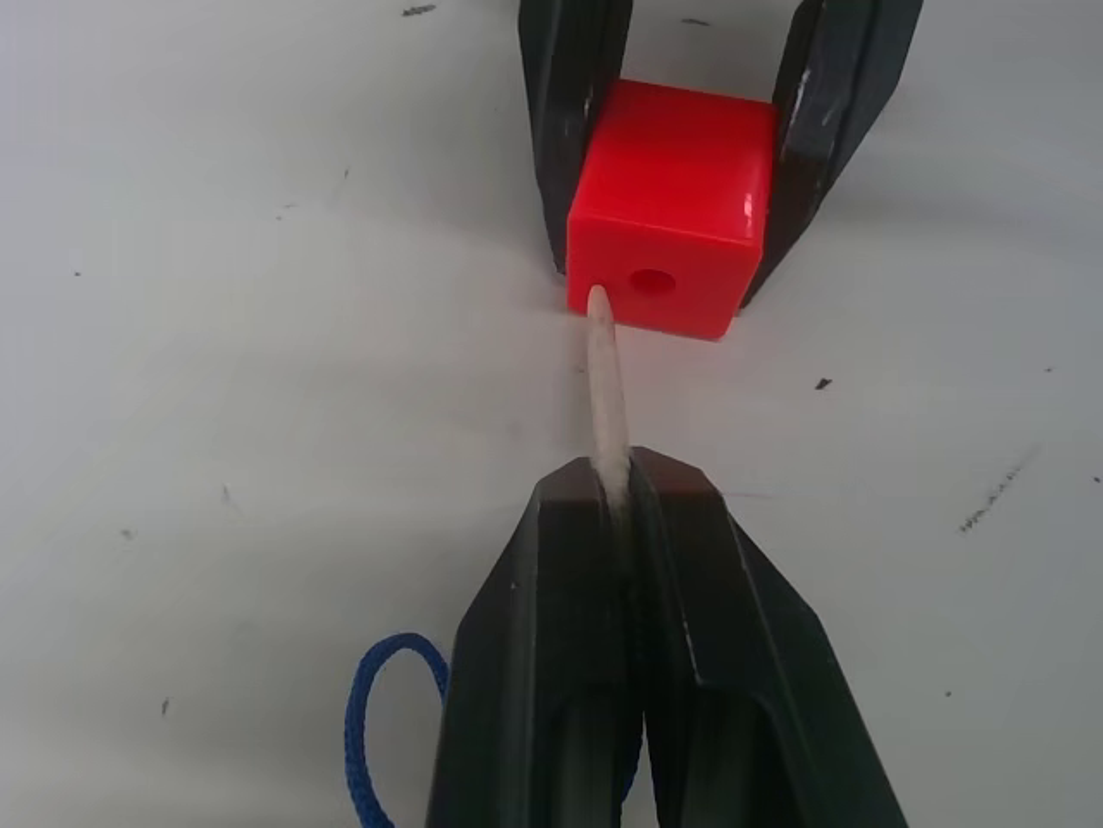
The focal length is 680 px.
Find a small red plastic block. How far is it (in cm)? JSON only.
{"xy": [673, 199], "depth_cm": 10.2}
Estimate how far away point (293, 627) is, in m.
0.11
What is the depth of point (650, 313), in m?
0.12
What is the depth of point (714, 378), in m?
0.12
